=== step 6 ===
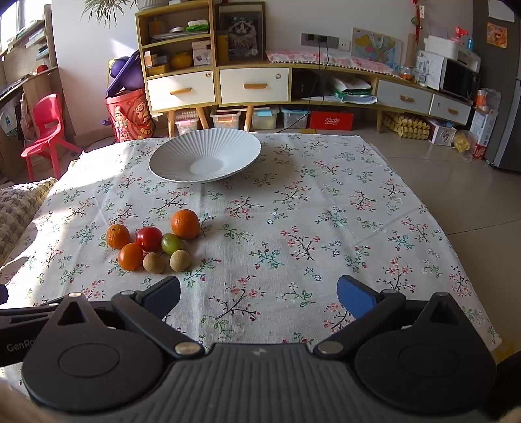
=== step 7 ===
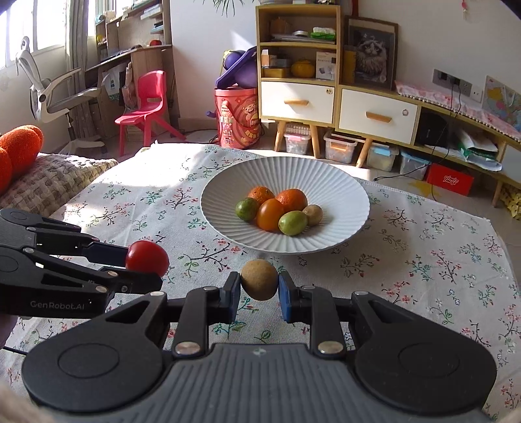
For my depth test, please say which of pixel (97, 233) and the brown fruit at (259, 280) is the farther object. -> Pixel (97, 233)
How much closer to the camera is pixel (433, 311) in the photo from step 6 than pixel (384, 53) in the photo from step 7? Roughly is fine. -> 32 in
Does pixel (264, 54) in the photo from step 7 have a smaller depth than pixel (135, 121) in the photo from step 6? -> Yes
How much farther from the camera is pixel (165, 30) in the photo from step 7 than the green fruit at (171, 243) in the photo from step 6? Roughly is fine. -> 37 in
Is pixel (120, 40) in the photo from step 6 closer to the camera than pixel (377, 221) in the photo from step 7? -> No
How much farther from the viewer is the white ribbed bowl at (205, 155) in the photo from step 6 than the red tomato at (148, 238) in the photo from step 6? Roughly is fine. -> Approximately 7 in
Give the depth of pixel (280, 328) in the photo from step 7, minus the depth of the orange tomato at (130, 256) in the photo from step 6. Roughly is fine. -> -3 in
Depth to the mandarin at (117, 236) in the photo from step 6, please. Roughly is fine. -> Approximately 12 in
